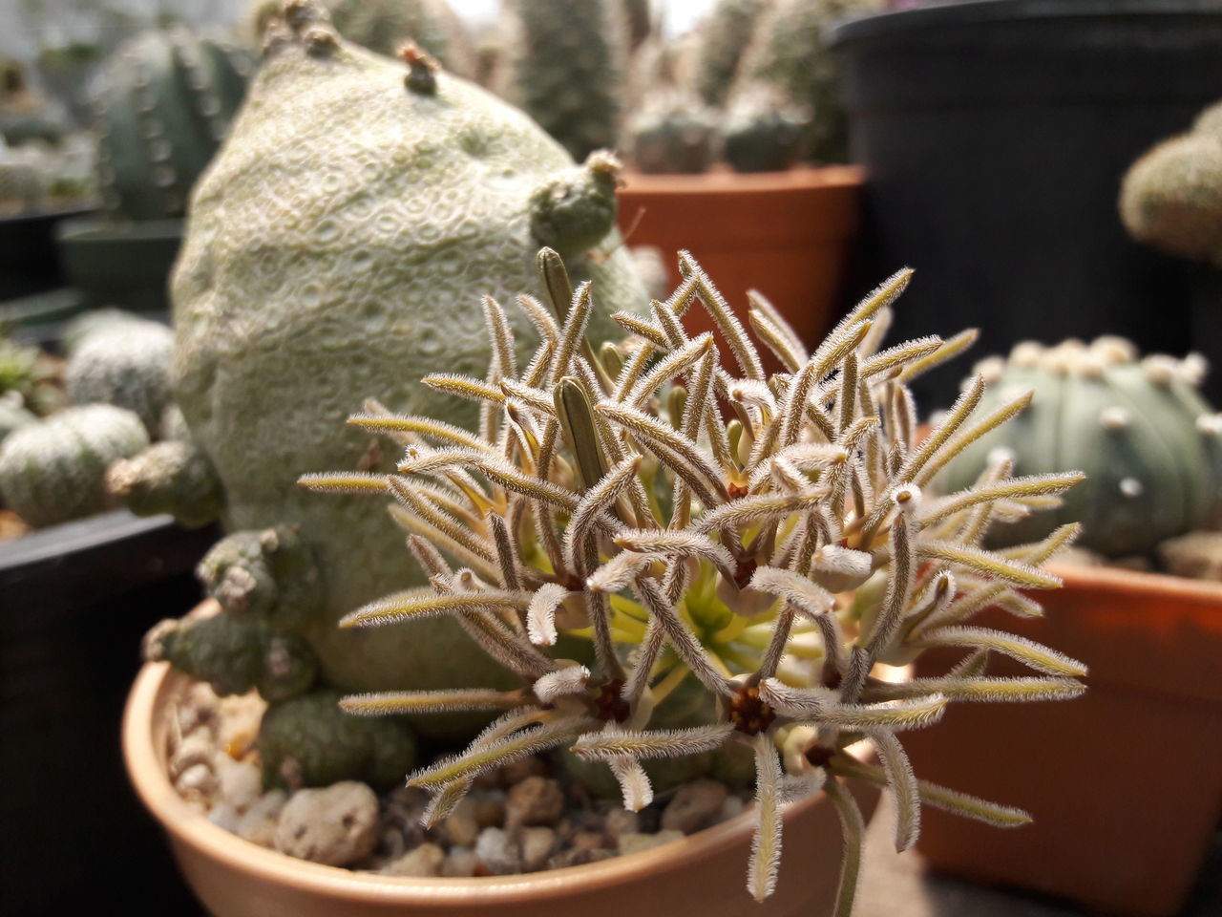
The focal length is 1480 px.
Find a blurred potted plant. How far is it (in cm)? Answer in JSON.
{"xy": [152, 160], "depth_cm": 76.3}
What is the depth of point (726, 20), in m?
0.944
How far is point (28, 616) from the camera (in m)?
0.495
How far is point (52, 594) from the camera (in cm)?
49.8
